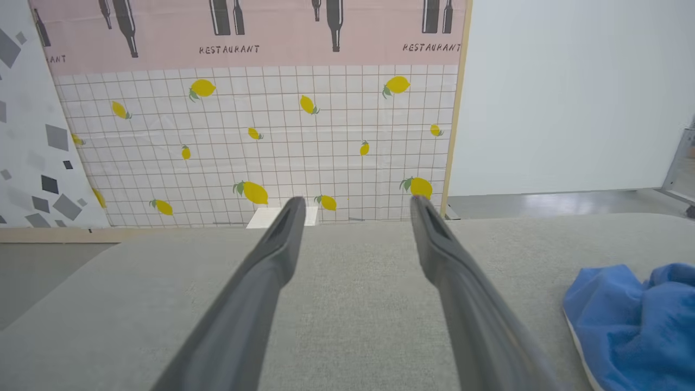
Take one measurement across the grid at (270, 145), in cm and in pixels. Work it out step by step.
Physical size ≈ 126.0 cm
Edges: (78, 151), (448, 140)
Apparent size = sqrt((448 - 78)^2 + (151 - 140)^2) = 370 px
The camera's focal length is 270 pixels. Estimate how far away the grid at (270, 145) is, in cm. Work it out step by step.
Depth = focal length * physical size / apparent size = 270 * 126.0 / 370 = 91.9 cm
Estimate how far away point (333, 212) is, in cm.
98.6
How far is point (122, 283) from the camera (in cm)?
32.7
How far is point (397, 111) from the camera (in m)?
0.851
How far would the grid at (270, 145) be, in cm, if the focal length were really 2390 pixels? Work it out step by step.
Depth = focal length * physical size / apparent size = 2390 * 126.0 / 370 = 813.9 cm
